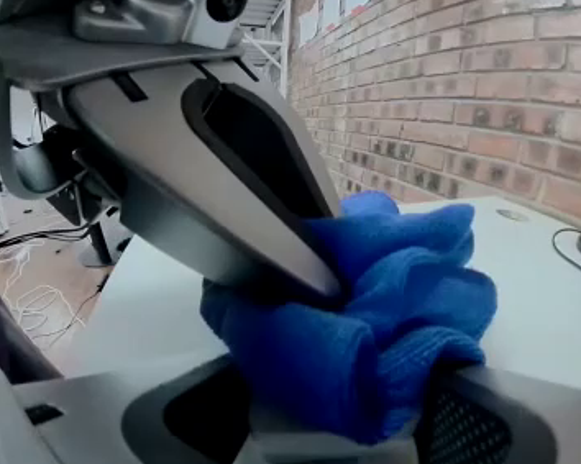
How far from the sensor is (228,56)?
113mm

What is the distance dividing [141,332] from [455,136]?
64.0cm

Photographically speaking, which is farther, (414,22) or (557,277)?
(414,22)

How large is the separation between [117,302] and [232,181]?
13.5 cm

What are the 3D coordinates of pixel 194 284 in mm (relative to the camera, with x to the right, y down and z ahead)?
(-68, 37, 174)

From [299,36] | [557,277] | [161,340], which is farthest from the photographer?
[299,36]

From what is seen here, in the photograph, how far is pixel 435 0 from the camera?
41.3 centimetres

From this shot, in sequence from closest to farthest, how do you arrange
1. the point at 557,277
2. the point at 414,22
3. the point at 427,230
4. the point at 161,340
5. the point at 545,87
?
the point at 427,230 → the point at 161,340 → the point at 557,277 → the point at 545,87 → the point at 414,22

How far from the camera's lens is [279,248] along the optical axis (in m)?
0.089

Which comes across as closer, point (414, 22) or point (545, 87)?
point (545, 87)

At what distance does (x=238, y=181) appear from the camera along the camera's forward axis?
0.089 metres

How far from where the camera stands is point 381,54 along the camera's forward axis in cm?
66.5

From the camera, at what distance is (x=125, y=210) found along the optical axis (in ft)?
0.271

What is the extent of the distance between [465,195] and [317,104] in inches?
39.29

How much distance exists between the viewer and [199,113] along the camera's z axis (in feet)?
0.293

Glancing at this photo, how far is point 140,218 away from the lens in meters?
0.083

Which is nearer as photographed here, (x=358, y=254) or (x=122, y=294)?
(x=358, y=254)

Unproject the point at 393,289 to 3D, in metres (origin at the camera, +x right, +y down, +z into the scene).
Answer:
(0.029, 0.017, 0.067)

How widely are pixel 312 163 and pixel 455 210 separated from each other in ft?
0.235

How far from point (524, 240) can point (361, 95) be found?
0.794 metres

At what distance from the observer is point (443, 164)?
20.43 inches

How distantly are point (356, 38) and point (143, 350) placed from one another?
42.85 inches

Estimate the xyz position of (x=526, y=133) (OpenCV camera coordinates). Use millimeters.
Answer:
(424, -182, 308)
